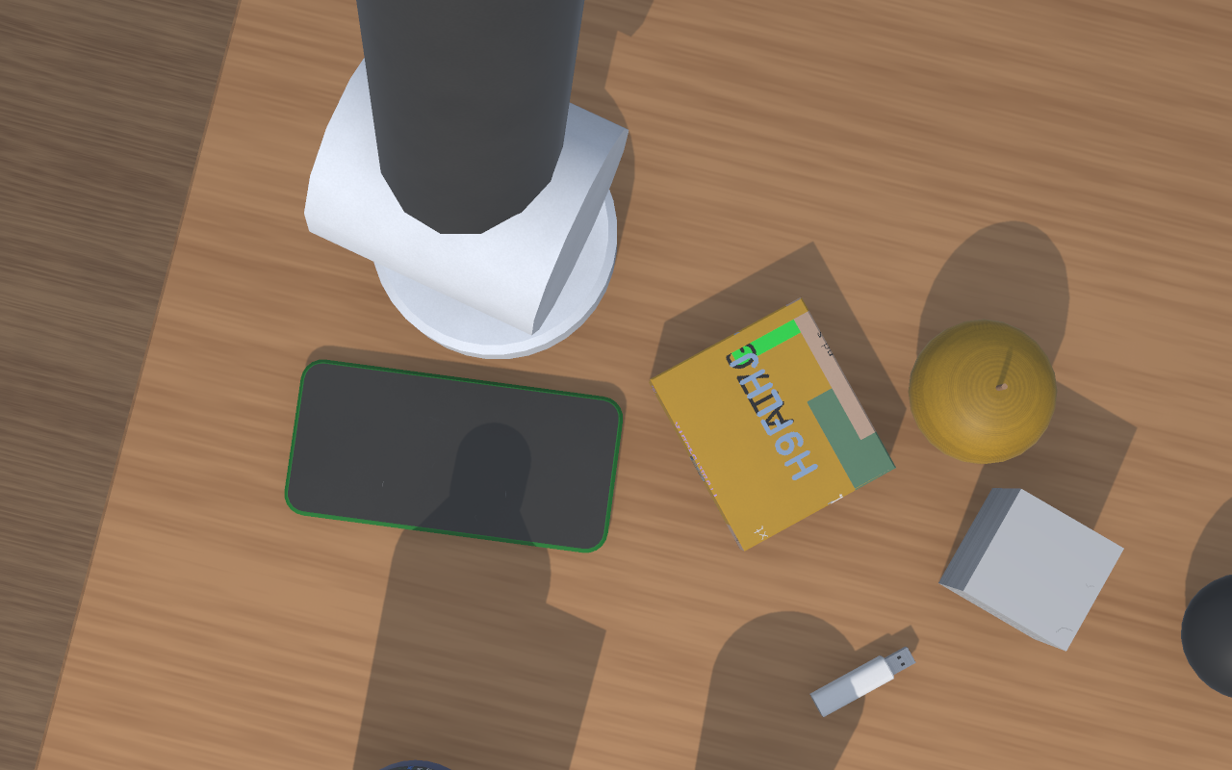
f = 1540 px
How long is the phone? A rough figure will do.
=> 15 cm
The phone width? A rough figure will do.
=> 7 cm
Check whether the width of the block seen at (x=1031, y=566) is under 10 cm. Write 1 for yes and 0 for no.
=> 1
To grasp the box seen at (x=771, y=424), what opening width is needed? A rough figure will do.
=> 8 cm
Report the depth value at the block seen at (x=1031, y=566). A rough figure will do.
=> 67 cm
